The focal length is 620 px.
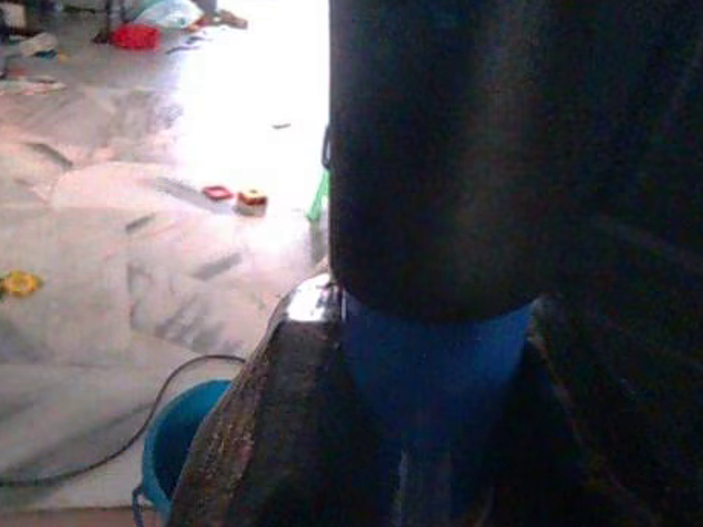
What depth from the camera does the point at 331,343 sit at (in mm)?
70

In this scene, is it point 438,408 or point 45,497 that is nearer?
point 438,408

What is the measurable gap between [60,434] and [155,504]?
0.418 m

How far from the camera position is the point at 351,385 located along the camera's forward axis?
0.069 meters

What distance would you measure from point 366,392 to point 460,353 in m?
0.012

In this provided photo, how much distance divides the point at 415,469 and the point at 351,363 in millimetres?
14

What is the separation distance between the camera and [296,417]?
6.2 cm

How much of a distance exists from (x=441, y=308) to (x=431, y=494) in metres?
0.025

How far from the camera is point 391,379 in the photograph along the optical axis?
66 mm

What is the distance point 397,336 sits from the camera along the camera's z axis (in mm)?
64

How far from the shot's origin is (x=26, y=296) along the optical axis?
4.426 feet

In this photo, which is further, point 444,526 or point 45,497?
point 45,497

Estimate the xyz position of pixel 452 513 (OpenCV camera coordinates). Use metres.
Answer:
(0.012, 0.031, 0.077)

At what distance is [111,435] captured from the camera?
42.99 inches

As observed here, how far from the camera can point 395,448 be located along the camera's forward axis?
0.070 meters

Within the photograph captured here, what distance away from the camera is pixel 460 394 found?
66 millimetres

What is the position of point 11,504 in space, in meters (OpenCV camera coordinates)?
(-0.519, 0.368, 0.957)

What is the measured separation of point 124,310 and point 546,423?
1.405 metres

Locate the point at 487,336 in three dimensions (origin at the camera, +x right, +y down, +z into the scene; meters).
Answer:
(0.014, 0.007, 0.063)
